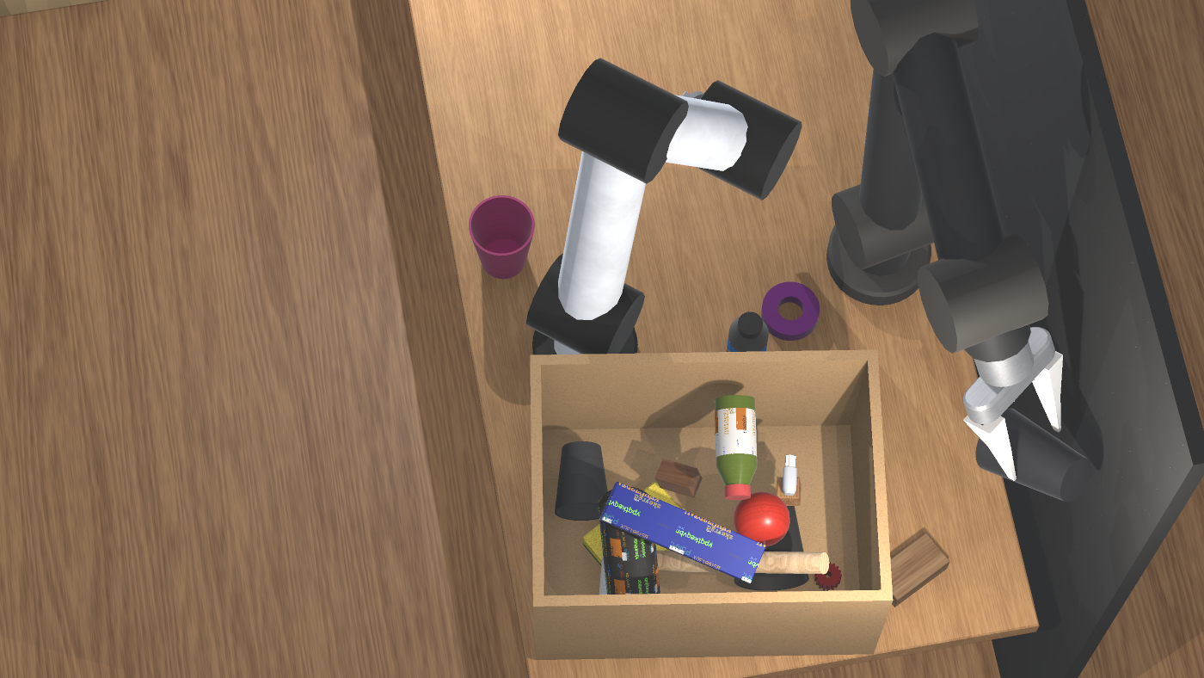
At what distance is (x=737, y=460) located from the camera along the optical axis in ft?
10.845

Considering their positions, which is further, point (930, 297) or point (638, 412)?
point (638, 412)

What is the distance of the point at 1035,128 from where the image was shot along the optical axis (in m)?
3.322

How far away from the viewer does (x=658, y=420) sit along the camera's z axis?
3.477m

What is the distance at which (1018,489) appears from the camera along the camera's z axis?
12.241 ft

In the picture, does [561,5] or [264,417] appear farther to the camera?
[264,417]

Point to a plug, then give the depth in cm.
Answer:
(789, 476), 335.7 cm

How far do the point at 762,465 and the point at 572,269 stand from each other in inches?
14.91

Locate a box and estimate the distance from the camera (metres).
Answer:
(683, 533), 3.238 metres

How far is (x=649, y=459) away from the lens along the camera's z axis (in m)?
3.487

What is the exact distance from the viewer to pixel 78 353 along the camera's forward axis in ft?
13.852

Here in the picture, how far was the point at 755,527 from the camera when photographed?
331.1 centimetres

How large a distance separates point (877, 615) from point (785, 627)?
0.110m

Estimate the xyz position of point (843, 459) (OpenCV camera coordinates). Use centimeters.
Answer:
(29.3, 14.6, 349.0)

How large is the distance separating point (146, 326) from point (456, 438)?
1.611 feet

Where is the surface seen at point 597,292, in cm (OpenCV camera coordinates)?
(-0.5, -5.3, 330.9)

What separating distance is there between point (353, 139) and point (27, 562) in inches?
31.62

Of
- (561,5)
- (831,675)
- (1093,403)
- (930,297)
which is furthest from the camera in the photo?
(831,675)

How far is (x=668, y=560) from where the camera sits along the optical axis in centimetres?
334.3
